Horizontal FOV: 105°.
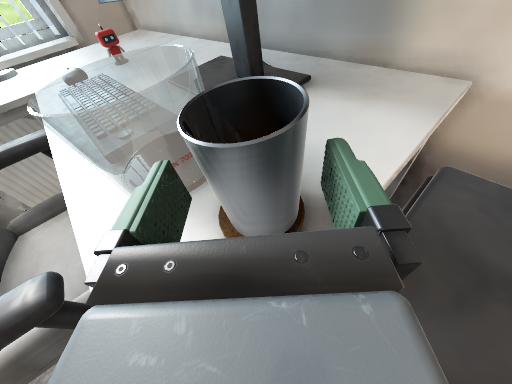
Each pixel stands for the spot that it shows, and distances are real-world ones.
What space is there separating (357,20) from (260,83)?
391 mm

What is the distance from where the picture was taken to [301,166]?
13.6 cm

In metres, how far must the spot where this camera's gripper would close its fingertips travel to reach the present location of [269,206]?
0.03

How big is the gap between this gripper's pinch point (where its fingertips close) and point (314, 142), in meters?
0.17

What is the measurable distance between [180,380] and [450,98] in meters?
0.42

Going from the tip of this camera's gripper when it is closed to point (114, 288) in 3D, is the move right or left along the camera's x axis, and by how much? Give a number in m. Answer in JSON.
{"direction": "left", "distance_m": 0.042}

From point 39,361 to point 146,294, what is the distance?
62.1 cm

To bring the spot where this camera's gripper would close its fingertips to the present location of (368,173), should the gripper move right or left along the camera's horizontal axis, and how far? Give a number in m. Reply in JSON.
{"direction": "right", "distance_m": 0.055}

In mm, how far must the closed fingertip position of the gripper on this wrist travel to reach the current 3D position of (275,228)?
61

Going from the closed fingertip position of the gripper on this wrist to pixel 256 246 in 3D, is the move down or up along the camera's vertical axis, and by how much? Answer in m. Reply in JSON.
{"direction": "down", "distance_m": 0.031}

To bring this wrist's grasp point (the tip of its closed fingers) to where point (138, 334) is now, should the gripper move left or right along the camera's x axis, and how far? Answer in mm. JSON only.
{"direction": "left", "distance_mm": 28}

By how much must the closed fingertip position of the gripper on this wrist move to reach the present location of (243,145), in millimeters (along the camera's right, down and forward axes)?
(-2, -9, -37)

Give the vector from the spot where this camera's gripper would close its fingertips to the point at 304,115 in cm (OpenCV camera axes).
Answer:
(3.0, -2.7, -2.8)

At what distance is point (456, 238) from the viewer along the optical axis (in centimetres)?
17.9

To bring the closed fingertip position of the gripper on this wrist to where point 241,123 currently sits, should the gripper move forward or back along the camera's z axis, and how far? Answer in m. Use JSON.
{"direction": "forward", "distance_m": 0.036}

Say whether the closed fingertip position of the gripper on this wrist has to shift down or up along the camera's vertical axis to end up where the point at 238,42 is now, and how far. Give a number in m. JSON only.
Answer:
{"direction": "up", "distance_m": 0.257}

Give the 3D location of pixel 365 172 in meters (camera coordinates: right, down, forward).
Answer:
(0.050, -0.009, 0.089)

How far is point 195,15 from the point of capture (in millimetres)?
705

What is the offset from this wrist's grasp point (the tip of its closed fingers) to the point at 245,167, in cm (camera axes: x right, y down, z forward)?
(-0.2, 0.0, -2.6)

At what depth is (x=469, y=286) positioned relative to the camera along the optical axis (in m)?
0.15
